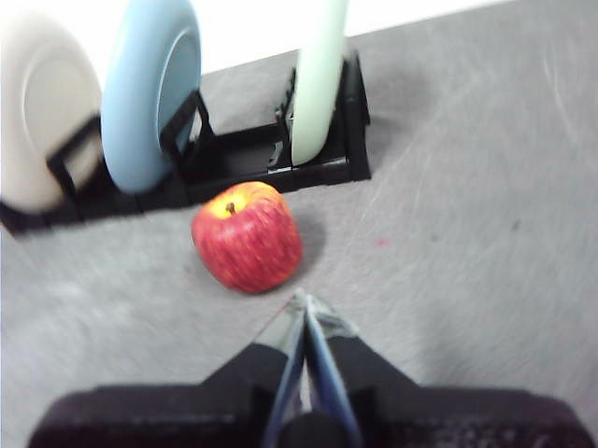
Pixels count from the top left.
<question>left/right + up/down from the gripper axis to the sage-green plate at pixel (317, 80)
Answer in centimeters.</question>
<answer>0.8 to the right and 5.8 up</answer>
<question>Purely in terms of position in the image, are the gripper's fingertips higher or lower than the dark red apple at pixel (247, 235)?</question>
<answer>lower</answer>
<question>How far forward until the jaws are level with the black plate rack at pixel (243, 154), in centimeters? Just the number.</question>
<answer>35.1</answer>
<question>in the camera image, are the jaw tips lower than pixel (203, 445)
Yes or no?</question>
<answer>no</answer>
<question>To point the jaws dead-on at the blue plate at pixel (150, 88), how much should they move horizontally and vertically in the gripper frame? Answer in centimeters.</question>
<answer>12.2 to the left and 5.1 up</answer>
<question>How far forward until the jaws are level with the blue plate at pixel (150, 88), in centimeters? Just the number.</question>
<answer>23.6</answer>
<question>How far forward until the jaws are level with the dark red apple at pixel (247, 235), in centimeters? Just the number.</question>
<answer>12.9</answer>
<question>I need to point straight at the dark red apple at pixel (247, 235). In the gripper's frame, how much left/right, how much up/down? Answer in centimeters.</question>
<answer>3.7 to the left and 3.1 down</answer>
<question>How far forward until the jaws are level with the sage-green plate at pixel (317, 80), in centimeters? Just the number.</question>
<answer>20.6</answer>
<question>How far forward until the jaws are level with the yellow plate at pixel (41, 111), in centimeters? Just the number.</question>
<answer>30.3</answer>
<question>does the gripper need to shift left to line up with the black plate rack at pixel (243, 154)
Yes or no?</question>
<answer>yes</answer>
